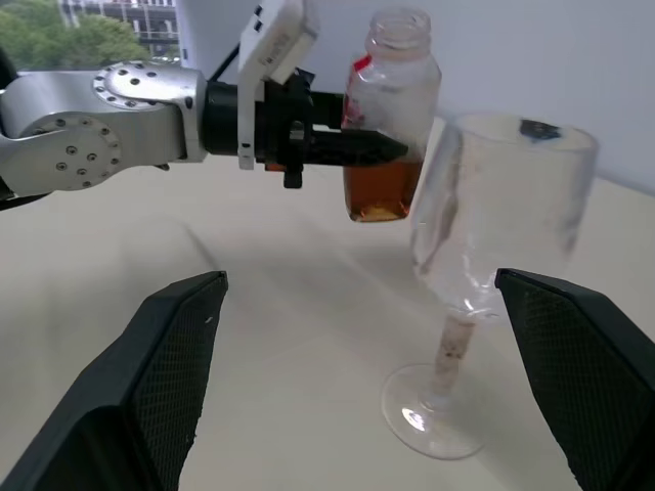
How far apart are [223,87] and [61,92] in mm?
93

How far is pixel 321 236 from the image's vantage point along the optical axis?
1.350 feet

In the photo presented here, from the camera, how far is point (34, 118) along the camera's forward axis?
220mm

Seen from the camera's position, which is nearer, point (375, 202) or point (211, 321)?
point (211, 321)

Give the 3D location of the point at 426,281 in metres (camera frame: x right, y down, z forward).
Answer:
(0.048, 0.016, 0.186)

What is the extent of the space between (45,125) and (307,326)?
0.685 ft

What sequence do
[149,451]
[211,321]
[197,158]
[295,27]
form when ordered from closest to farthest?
[149,451]
[211,321]
[295,27]
[197,158]

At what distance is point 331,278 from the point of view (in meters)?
0.354

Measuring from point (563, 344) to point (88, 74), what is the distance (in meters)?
0.284

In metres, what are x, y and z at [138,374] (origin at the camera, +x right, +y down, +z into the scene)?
(-0.027, 0.019, 0.060)

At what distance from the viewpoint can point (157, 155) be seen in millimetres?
262

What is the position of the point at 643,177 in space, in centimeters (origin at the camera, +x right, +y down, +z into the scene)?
(43.6, -9.3, 53.9)

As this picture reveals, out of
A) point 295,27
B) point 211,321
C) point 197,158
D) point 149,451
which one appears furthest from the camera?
point 197,158

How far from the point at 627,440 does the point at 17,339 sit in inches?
13.85

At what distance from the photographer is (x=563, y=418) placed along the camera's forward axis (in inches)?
3.01

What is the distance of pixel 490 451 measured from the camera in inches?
8.87

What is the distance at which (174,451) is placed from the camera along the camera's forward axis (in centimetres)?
6.9

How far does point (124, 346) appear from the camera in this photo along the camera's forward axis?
66 mm

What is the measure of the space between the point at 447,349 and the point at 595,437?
150 mm

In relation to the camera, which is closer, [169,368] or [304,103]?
[169,368]

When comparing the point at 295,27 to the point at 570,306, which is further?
the point at 295,27

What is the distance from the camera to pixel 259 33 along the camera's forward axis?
0.713 ft

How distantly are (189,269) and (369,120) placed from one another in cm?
20.4
